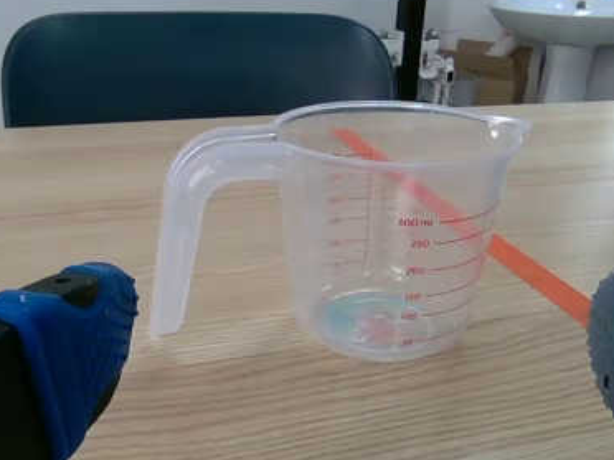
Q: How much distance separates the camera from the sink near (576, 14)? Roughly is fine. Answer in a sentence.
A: The camera is 224 centimeters from the sink near (576, 14).
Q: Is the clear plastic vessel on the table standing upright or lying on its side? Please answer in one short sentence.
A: The vessel is standing upright.
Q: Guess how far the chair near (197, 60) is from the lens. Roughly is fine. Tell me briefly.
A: About 76 centimeters.
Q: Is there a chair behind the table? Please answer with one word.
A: Yes
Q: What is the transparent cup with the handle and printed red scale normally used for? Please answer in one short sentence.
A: It is normally used for measuring the volume of liquids or other ingredients.
